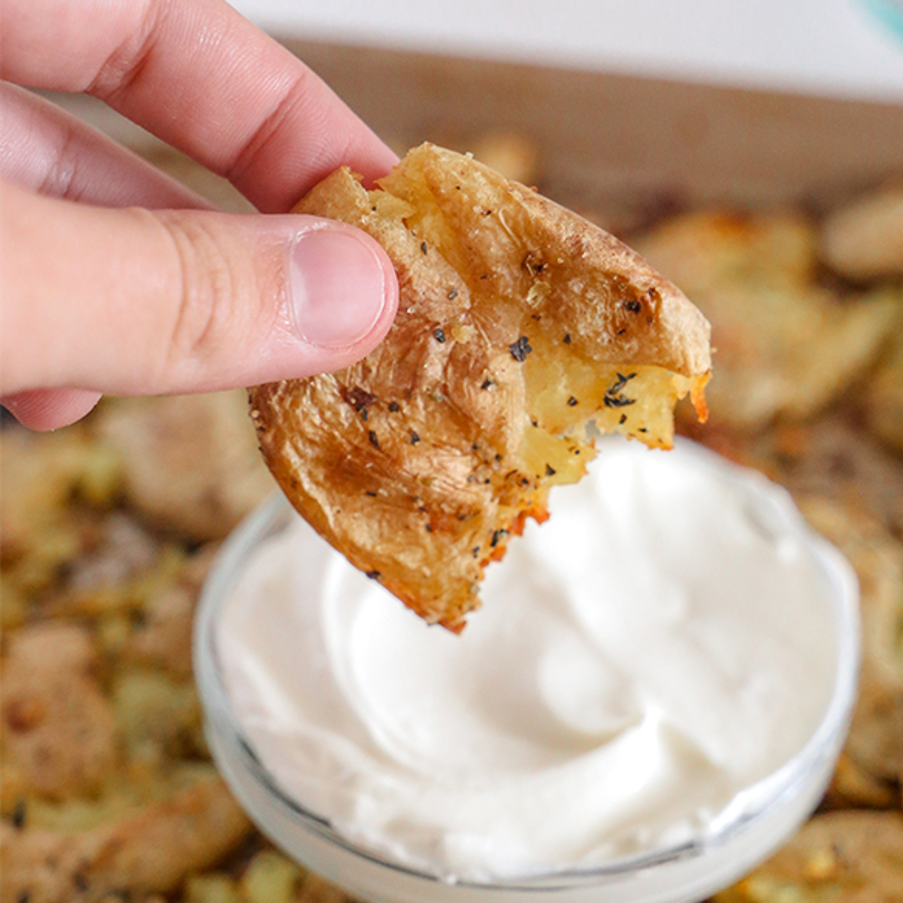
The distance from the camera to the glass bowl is 30.2 cm.
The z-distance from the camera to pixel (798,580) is 33.6 cm.
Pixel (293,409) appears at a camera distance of 28.3 cm.
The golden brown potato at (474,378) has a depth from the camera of 28.4 cm.
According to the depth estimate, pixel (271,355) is 26.3 cm from the camera.
